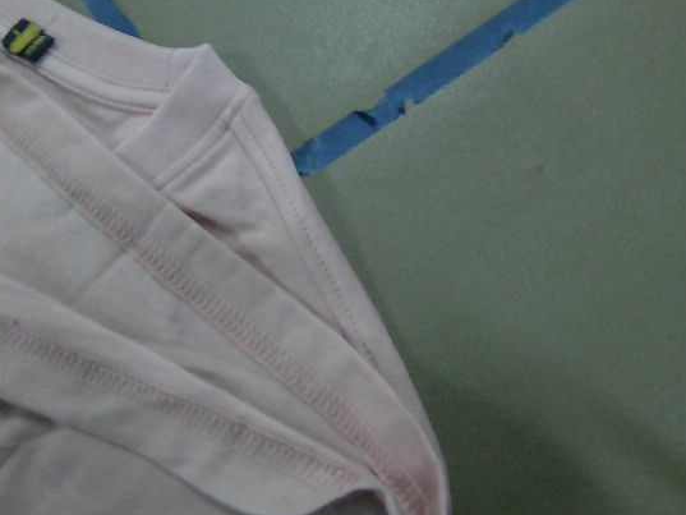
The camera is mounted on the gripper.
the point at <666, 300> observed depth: 160 millimetres
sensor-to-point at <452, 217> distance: 173 millimetres
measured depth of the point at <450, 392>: 164 millimetres
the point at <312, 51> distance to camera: 189 millimetres
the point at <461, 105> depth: 178 millimetres
